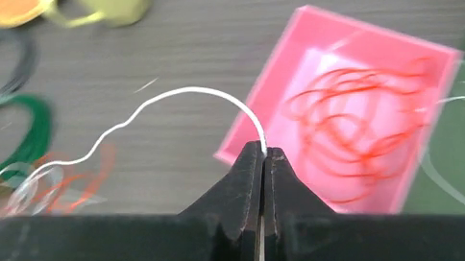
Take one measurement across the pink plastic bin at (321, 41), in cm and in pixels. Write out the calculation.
Physical size: about 15.0 cm
Edge pixels: (259, 76), (425, 142)
Size in the image = sqrt((425 - 259)^2 + (142 - 76)^2) = 179 px
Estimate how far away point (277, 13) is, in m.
0.454
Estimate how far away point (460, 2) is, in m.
0.413
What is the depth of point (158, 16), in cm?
48.8
